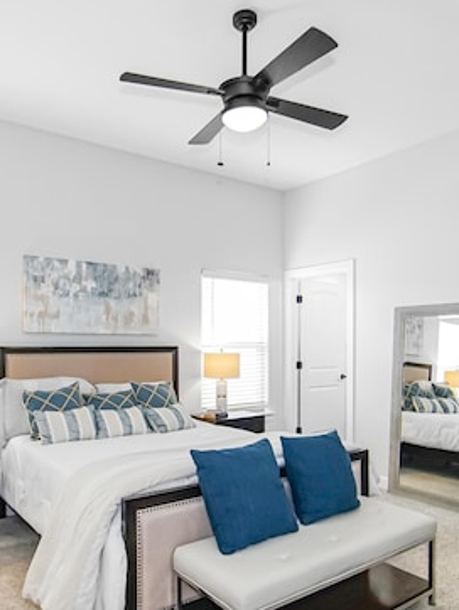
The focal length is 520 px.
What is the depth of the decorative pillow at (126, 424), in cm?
384.2
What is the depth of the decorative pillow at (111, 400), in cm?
415.6
